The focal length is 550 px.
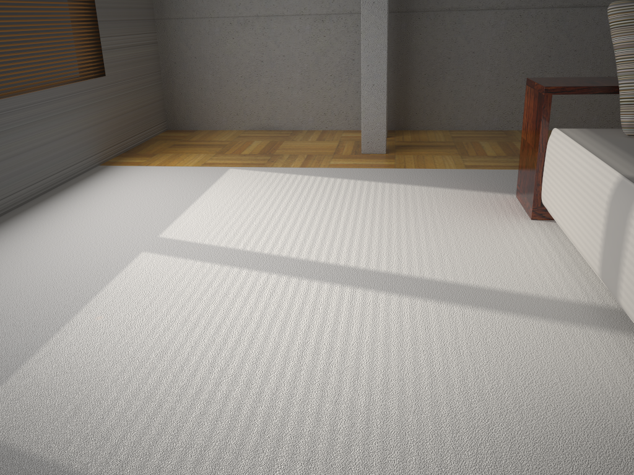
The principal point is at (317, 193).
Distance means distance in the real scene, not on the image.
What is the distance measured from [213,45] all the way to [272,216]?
2783 millimetres

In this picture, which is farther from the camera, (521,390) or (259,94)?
(259,94)

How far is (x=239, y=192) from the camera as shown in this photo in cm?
357

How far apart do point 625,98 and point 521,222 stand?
80 centimetres

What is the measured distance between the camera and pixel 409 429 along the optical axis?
1.51 m

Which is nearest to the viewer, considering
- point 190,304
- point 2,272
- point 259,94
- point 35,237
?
point 190,304

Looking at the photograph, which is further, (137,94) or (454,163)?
(137,94)

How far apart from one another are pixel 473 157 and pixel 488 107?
109 centimetres

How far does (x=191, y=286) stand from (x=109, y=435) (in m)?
0.88

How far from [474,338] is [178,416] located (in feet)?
3.35

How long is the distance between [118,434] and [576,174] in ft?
6.53

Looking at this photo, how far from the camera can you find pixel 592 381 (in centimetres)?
167

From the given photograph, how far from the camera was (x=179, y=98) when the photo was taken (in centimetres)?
551

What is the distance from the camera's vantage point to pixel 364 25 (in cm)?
414

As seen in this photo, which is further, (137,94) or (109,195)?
(137,94)

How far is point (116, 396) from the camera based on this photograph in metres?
1.67

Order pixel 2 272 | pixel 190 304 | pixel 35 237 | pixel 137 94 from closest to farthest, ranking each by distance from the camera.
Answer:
pixel 190 304, pixel 2 272, pixel 35 237, pixel 137 94

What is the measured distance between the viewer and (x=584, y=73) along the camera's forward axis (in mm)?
4929

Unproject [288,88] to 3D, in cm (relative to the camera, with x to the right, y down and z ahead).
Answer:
(-27, -103, 533)

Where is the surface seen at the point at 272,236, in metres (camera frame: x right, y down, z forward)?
(-0.23, 0.22, 2.85)

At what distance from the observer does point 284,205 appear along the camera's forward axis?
10.9 ft

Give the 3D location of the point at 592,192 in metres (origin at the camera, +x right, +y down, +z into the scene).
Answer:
(1.08, 0.00, 2.14)

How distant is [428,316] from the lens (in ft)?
6.74
